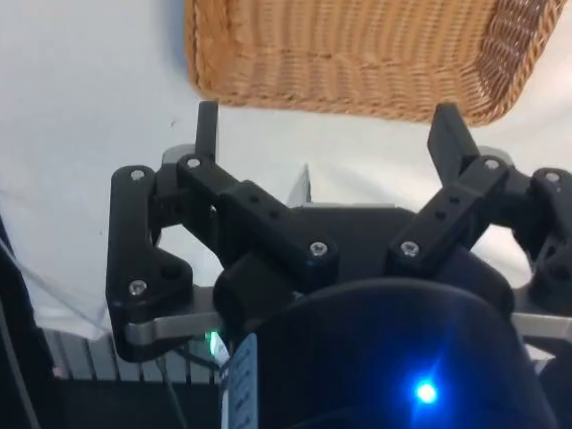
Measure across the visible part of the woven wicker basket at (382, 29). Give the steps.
Actual size ≈ 29.8 cm
Edge pixels: (186, 33), (550, 33)
Size in pixels = 550 - 186 = 364 px
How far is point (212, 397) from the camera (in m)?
1.066
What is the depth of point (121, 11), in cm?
56.9
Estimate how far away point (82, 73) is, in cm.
61.8
